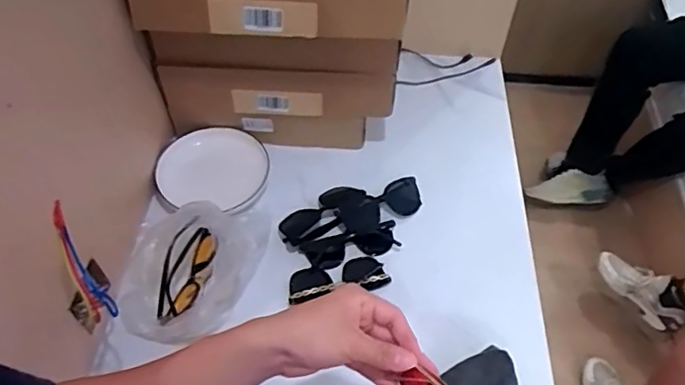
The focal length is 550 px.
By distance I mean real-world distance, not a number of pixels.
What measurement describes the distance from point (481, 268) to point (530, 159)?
4.454 feet

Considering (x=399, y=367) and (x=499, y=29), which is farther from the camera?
(x=499, y=29)

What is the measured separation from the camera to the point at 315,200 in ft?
2.798

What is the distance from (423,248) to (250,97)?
34.9 centimetres

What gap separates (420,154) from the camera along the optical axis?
0.921 meters

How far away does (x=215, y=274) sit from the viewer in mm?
736

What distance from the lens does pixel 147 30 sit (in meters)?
0.720

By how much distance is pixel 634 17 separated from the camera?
6.693ft

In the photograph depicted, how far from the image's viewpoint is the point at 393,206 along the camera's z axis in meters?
0.847

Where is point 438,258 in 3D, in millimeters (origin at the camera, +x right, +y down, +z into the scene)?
(140, 97, 801)

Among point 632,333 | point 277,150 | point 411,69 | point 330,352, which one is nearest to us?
point 330,352

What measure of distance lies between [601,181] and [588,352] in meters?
0.580

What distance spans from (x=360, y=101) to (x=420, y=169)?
15.3 cm

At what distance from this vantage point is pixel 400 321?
489 millimetres

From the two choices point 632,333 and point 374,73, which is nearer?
point 374,73

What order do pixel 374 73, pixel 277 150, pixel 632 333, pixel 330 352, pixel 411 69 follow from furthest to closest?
1. pixel 632 333
2. pixel 411 69
3. pixel 277 150
4. pixel 374 73
5. pixel 330 352

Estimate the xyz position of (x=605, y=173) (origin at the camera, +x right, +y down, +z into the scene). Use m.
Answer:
(0.894, -0.066, 1.865)

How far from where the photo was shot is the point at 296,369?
47.5cm

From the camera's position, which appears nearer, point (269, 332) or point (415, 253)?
point (269, 332)

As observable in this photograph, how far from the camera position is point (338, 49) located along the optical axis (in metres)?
0.747

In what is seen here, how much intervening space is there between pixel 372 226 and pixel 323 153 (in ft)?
0.581

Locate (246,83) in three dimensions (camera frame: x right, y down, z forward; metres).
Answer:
(-0.144, -0.163, 0.818)

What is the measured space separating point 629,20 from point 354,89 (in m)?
1.695
